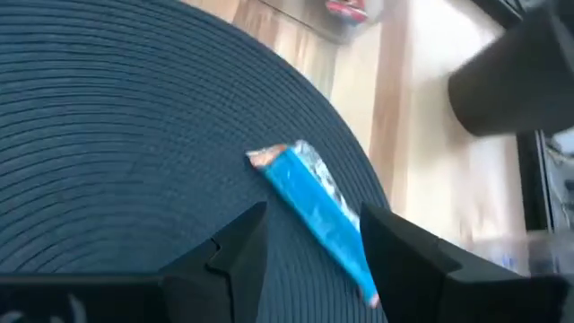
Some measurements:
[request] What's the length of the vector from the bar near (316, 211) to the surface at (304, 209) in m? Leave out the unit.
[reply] 0.007
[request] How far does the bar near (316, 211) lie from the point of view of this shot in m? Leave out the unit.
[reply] 0.180
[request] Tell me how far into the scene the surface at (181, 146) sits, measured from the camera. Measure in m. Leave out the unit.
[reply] 0.165
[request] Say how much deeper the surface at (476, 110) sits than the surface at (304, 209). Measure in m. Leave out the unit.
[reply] 0.111
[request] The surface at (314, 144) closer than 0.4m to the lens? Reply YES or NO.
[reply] YES.
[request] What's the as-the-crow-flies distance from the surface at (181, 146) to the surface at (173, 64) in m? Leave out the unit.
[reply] 0.051
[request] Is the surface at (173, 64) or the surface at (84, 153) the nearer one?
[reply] surface at (84, 153)
